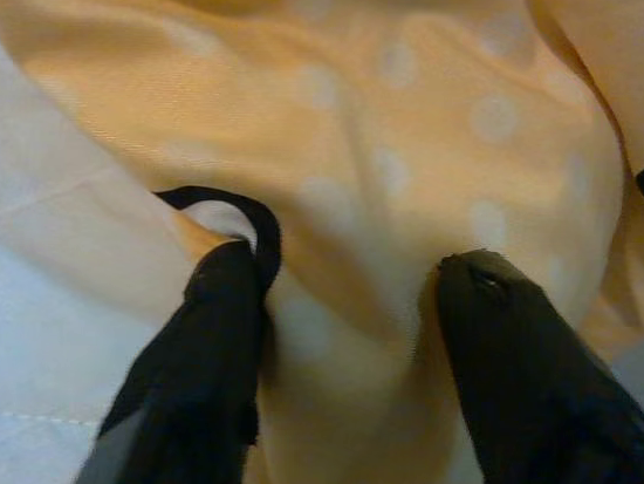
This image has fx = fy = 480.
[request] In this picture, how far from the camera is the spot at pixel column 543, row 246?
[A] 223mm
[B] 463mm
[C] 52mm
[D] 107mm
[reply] D
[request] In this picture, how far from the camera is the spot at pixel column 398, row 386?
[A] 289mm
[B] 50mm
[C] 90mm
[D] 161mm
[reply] C
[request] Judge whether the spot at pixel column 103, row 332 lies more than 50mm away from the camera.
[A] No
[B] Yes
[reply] B
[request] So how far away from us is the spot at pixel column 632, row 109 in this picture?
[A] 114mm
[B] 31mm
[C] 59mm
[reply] A
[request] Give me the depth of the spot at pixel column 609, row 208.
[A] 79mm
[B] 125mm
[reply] B
